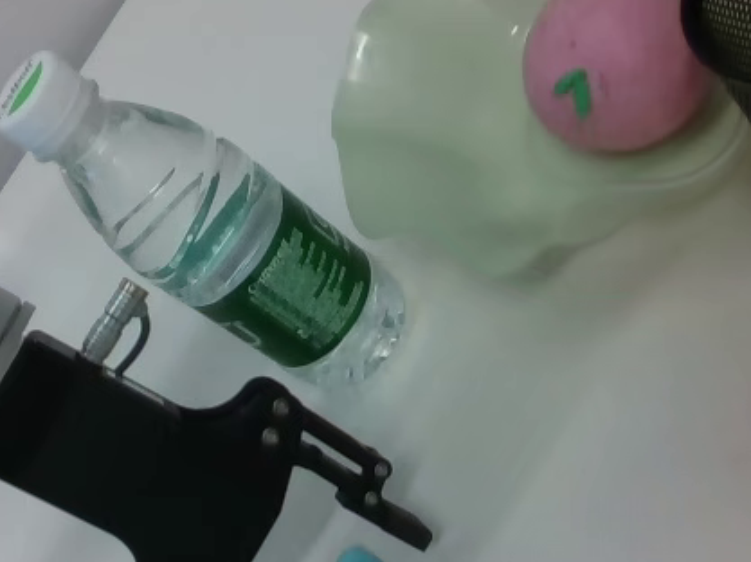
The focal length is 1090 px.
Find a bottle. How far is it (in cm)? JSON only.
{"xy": [226, 236], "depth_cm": 39.1}
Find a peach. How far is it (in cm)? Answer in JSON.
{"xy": [618, 58], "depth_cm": 37.0}
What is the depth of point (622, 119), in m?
0.379
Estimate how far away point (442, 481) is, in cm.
40.1
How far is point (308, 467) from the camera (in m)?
0.356
